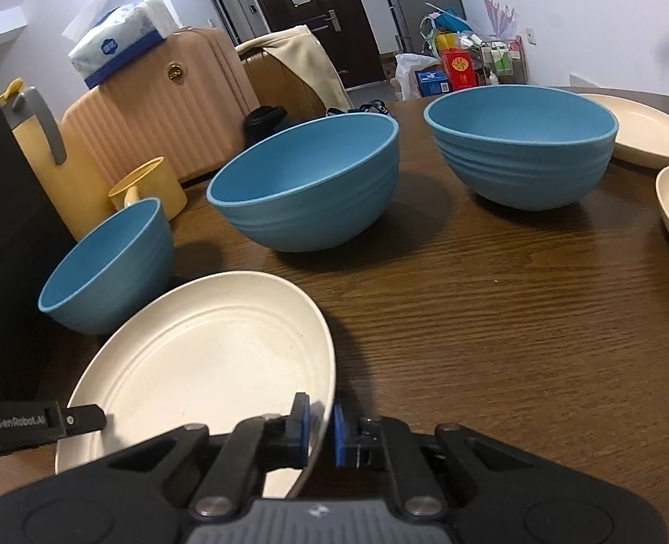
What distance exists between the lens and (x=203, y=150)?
490mm

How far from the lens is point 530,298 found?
0.182 metres

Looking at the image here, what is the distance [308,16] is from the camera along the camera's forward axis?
3.749m

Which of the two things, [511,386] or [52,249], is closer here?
[511,386]

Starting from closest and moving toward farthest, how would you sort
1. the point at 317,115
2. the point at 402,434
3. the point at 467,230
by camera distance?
1. the point at 402,434
2. the point at 467,230
3. the point at 317,115

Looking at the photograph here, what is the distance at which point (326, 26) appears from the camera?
3823mm

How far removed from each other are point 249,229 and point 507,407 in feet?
0.612

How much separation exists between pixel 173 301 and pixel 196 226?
7.75 inches

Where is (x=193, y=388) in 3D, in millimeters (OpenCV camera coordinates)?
(-81, 65, 186)

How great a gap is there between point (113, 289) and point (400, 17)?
3.058 m

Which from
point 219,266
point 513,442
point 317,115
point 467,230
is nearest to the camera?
point 513,442

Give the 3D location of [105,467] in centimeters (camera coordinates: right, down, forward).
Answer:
(-4.8, 3.9, 5.5)

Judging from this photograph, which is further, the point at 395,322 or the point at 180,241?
the point at 180,241

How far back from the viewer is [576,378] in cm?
13.8

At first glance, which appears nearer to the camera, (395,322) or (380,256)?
(395,322)

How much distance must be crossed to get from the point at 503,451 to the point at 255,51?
2.652 feet

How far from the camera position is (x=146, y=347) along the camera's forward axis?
0.217m

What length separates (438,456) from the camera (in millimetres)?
77

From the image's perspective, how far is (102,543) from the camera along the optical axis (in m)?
0.033

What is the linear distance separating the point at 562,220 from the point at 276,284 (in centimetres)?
20.8

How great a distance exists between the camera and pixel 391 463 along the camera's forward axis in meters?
0.068

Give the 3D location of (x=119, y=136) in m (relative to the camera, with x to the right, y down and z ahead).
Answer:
(-0.337, -0.228, 0.465)

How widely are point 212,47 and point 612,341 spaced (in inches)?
22.14
